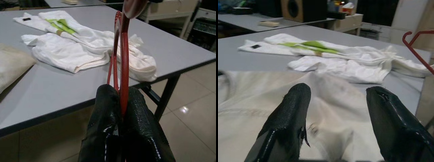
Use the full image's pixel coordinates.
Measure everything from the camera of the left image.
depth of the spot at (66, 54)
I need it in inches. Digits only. 12.4
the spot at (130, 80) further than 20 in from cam no
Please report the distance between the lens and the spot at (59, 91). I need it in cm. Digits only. 23.1
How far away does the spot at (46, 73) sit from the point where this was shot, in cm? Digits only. 26.4
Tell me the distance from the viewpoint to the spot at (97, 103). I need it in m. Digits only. 0.070
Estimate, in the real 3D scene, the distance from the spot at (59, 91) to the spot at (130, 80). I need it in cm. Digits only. 12.9
